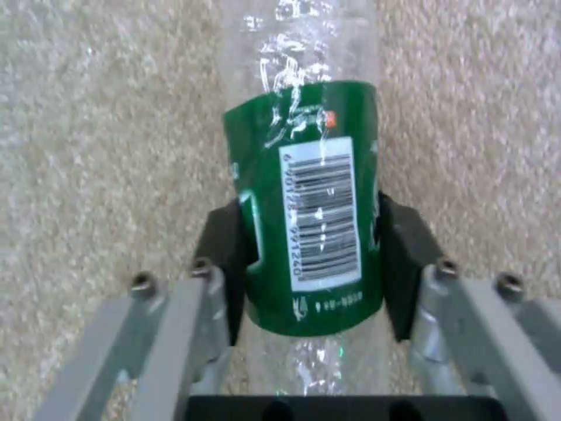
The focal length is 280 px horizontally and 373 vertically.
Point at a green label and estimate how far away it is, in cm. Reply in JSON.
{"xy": [302, 142], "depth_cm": 9.0}
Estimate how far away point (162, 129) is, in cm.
14.3
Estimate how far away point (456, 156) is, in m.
0.142
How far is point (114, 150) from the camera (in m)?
0.144
